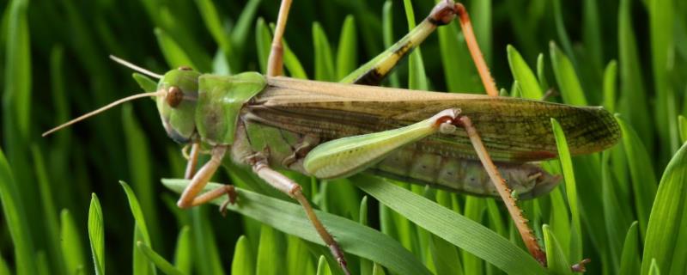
Query: At what distance from the camera does the green grass blade at 568,191 appear? I need it in m. Answer in JSON.
Result: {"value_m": 0.157}
Query: I want to know how far the spot at pixel 482,115 is from the camera. I need it in m. Answer in JSON.
Result: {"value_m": 0.177}
Query: What distance is the spot at pixel 400,161 from the camera at? I need it in m. Answer in JSON.
Result: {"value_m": 0.183}
Query: What's the distance to the spot at pixel 167,102 from the camera position? I need it in m. Answer in JSON.
Result: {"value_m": 0.196}
Query: Checking: how far is the green grass blade at 568,191 from the spot at pixel 400,161? I need it in m. Answer in JSON.
Result: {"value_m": 0.033}
Query: How far from the camera would you say the spot at pixel 348,161 is? I need it in m. Answer in JSON.
Result: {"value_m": 0.182}
